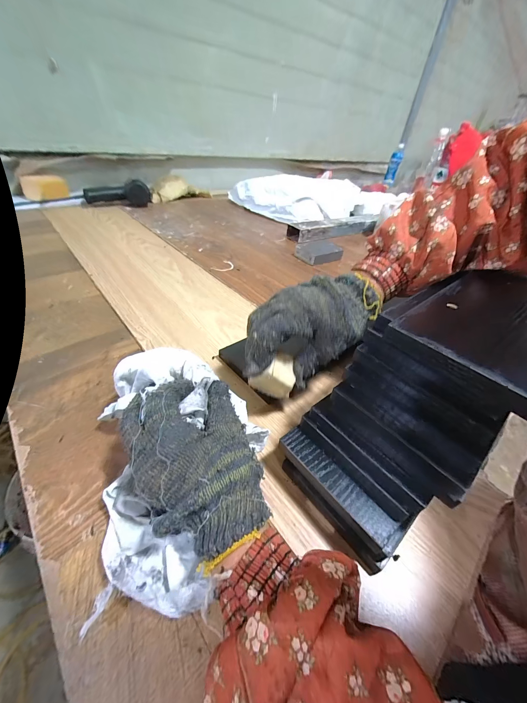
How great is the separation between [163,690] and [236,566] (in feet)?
0.287

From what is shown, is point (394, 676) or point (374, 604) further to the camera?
point (374, 604)

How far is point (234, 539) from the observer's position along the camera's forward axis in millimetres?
162

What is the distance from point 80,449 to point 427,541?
313 mm

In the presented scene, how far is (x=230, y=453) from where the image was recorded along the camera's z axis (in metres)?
0.184

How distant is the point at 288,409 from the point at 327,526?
116 mm

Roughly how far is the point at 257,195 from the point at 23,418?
3.004ft

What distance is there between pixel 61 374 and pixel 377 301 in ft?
1.206

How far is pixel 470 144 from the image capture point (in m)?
1.161

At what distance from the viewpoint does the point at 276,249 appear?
690mm

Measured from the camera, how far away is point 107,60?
931 millimetres

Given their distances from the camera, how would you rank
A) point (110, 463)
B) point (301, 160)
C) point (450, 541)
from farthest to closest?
point (301, 160), point (110, 463), point (450, 541)

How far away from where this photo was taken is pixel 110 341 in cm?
36.9

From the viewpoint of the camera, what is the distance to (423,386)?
0.190m

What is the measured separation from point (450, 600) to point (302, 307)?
23.4cm

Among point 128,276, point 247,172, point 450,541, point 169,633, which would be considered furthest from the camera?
point 247,172

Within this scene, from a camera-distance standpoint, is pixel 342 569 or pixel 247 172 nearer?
pixel 342 569

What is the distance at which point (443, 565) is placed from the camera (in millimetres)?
198

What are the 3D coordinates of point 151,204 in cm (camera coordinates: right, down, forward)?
(-37.8, -49.7, 90.3)

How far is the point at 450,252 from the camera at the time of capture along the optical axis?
23.1cm

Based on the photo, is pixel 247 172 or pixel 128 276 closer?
pixel 128 276

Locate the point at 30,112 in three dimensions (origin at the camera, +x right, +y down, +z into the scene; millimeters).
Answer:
(-795, -814, 907)

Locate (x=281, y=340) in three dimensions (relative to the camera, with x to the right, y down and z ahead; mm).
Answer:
(15, -10, 232)
